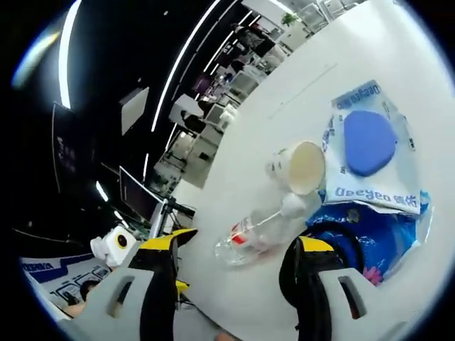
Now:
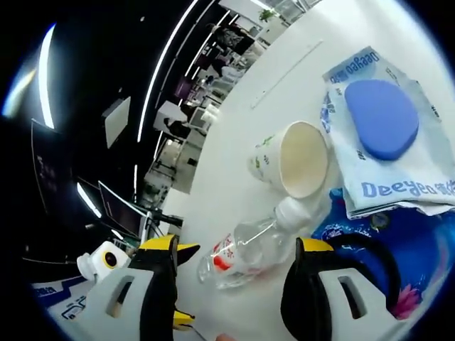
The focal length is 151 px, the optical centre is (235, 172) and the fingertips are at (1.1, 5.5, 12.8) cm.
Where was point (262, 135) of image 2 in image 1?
[276, 143]
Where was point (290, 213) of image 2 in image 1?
[292, 205]
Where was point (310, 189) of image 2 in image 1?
[309, 189]
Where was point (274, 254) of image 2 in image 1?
[276, 236]
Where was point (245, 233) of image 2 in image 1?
[258, 217]
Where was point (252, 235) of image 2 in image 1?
[262, 219]
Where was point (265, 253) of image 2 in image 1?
[270, 235]
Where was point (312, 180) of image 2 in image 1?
[311, 183]
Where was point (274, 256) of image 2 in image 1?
[277, 238]
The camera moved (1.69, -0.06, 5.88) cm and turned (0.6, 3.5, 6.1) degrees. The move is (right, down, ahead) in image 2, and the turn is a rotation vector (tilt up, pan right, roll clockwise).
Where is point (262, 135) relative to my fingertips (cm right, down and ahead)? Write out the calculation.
In image 1: (276, 143)
Lens distortion: small
Without the rotation = (276, 143) rotated by (-0.6, -3.5, -6.1) degrees = (263, 141)
Disparity in y = 141 − 135 = 6 px, too small to triangulate
Depth ≈ 29.5 cm
Right of the camera ≈ 5.6 cm
Down from the camera ≈ -7.6 cm
Offset = (right, down, depth) − fingertips = (5.6, -7.6, 29.5) − (1.1, 5.5, 12.8) = (4.5, -13.1, 16.7) cm
Is that point where the fingertips would close? no
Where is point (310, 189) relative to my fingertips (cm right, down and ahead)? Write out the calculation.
In image 1: (309, 189)
Lens distortion: too large to triangulate
Depth ≈ 13.3 cm
Right of the camera ≈ 7.3 cm
Down from the camera ≈ 1.6 cm
Offset = (right, down, depth) − fingertips = (7.3, 1.6, 13.3) − (1.1, 5.5, 12.8) = (6.2, -3.9, 0.5) cm
Is that point where the fingertips would close? no
